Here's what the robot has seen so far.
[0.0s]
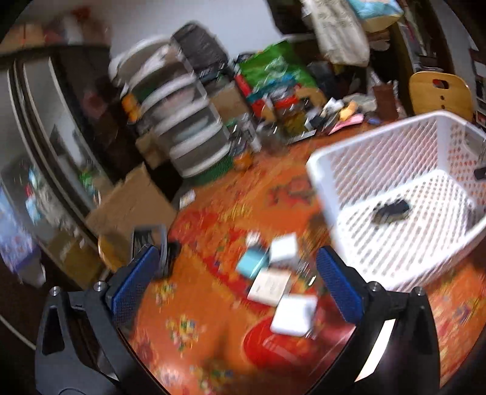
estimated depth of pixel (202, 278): 332 millimetres
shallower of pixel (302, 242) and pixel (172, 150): Pixel (302, 242)
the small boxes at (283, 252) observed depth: 267 millimetres
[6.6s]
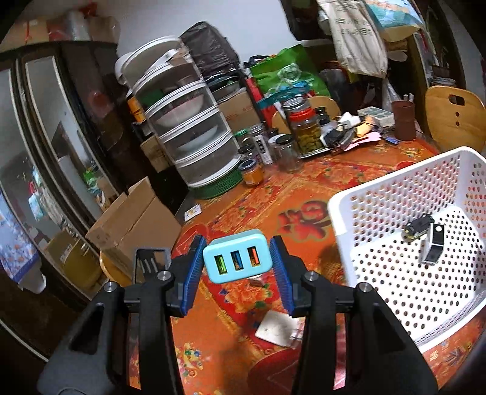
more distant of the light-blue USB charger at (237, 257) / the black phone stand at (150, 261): The black phone stand
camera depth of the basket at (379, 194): 202 millimetres
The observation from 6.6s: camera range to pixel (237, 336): 232 millimetres
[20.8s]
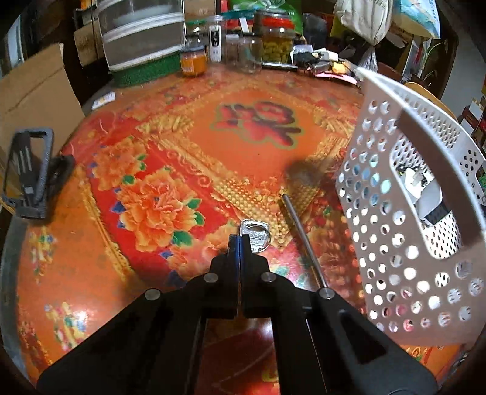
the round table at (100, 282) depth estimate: 122 millimetres
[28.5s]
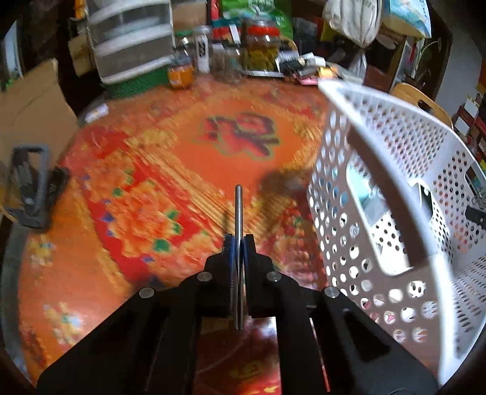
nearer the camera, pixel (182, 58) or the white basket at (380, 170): The white basket at (380, 170)
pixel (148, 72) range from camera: 381 millimetres
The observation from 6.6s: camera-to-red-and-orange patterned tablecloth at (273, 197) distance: 505 millimetres
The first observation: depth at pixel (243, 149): 604 millimetres
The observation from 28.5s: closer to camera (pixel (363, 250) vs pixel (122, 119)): Pixel (363, 250)
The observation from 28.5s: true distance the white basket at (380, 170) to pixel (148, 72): 532 millimetres
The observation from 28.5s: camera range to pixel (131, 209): 193 millimetres
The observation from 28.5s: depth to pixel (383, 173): 60 millimetres
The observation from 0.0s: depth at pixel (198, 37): 800 millimetres
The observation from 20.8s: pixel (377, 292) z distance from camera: 92 millimetres
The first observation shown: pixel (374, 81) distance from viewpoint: 595 millimetres
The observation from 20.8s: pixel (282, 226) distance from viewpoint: 164 millimetres
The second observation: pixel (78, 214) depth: 604 millimetres
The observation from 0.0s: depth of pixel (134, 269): 79 millimetres
